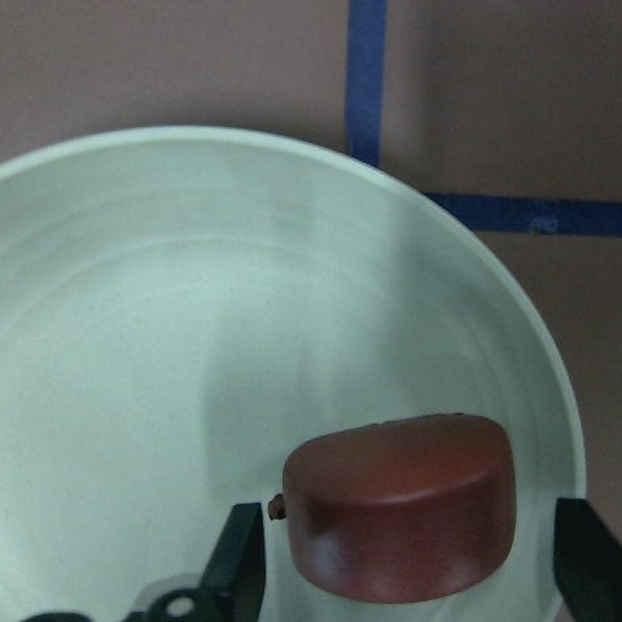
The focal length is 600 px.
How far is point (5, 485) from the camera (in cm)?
16.4
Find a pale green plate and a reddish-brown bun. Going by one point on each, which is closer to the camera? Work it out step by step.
Pale green plate: at (135, 324), depth ≈ 16.0 cm
Reddish-brown bun: at (402, 507), depth ≈ 13.9 cm
Compare the depths: 13.9 < 16.0
Closer: reddish-brown bun
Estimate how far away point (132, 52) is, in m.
0.15
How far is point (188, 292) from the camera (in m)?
0.16
